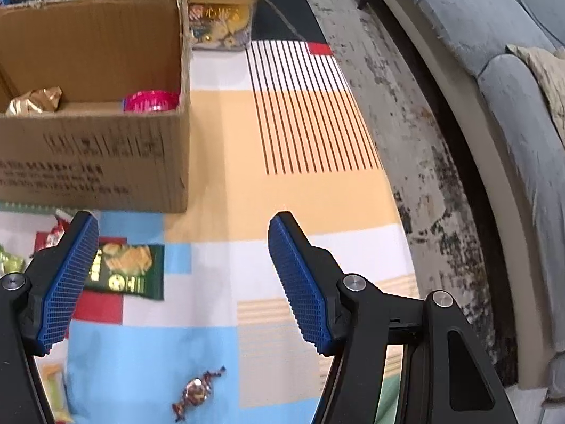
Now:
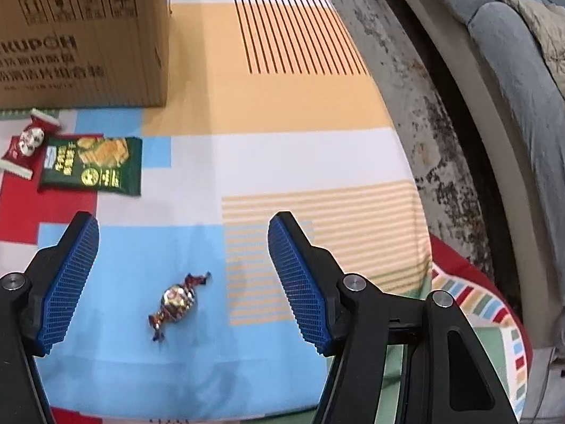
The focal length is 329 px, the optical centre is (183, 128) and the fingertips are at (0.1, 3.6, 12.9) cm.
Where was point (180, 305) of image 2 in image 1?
[199, 395]
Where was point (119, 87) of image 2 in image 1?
[144, 202]
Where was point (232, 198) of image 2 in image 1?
[246, 302]
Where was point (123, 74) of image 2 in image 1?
[148, 195]
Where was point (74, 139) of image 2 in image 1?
[100, 245]
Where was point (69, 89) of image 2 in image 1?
[93, 199]
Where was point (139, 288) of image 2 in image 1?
[162, 381]
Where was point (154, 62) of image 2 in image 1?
[178, 187]
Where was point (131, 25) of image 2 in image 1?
[158, 163]
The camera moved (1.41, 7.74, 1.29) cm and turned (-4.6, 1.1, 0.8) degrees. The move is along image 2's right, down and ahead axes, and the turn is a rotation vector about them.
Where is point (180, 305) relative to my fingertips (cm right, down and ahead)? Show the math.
In image 1: (199, 395)
Lens distortion: too large to triangulate
Estimated depth: about 20.3 cm
Right of the camera: about -0.2 cm
Down from the camera: about 12.2 cm
From the fingertips = (right, down, depth) - fingertips = (-0.2, 12.2, 20.3) - (0.1, 3.6, 12.9) = (-0.3, 8.6, 7.4) cm
Between the fingers? no
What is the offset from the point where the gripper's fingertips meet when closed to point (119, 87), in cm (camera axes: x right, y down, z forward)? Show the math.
In image 1: (144, 202)
Lens distortion: small
With the camera's turn undone = (144, 202) rotated by (4.6, -1.1, -0.8) degrees = (139, 175)
Parallax in y = 175 - 87 = 88 px
Pixels from centre = 175 - 128 = 47 px
Depth = (focal length * move down - pixels from centre * move ahead) / parallax = (329 * 7.74 - 47 * 1.29) / 88 = (2546.46 - 60.63) / 88 = 2485.83 / 88 = 28.2 cm
Right of the camera = (x - centre x) * depth / focal length = (119 - 183) * 28.2 / 329 = -5.5 cm
Down from the camera = (y - centre y) * depth / focal length = (87 - 128) * 28.2 / 329 = -3.5 cm
From the fingertips = (right, down, depth) - fingertips = (-5.5, -3.5, 28.2) - (0.1, 3.6, 12.9) = (-5.6, -7.1, 15.3) cm
Between the fingers? no
